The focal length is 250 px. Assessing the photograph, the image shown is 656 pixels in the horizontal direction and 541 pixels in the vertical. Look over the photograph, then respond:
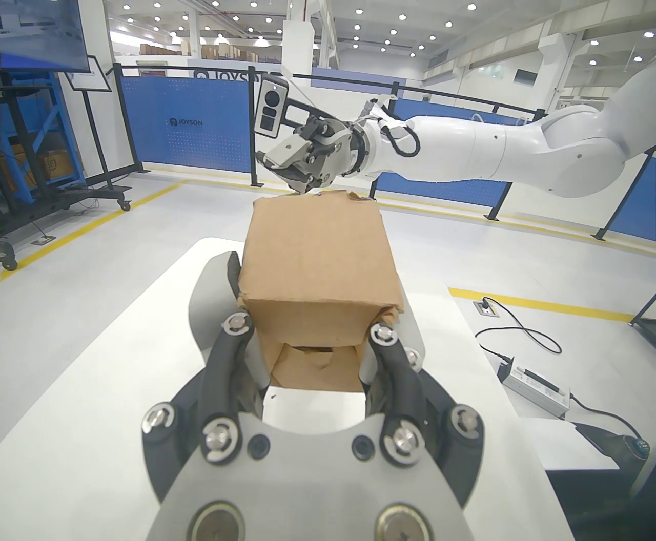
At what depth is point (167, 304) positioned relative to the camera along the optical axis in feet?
1.319

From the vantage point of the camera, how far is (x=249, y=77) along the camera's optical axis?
2.289 meters

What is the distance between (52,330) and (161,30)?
5.183m

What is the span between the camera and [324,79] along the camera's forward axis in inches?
90.95

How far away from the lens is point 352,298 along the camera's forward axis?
95mm

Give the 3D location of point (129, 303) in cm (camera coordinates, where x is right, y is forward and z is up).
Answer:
(-92.2, 120.1, -14.1)

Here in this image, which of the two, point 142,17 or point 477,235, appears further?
point 142,17

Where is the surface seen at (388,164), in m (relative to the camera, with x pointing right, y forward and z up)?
(0.108, 0.348, 0.158)

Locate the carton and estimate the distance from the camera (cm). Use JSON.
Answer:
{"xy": [318, 255], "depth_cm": 10.7}

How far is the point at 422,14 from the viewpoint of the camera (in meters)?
4.854

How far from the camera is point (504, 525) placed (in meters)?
0.207

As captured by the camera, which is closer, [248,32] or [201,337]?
[201,337]

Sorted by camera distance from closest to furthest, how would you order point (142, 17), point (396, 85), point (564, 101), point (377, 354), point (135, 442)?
point (377, 354)
point (135, 442)
point (396, 85)
point (142, 17)
point (564, 101)

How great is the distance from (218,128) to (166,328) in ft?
9.448

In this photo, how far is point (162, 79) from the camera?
2.365m

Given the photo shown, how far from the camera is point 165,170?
9.820 ft

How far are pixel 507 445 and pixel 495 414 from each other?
0.139 feet

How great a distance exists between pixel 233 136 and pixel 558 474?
319.7 centimetres
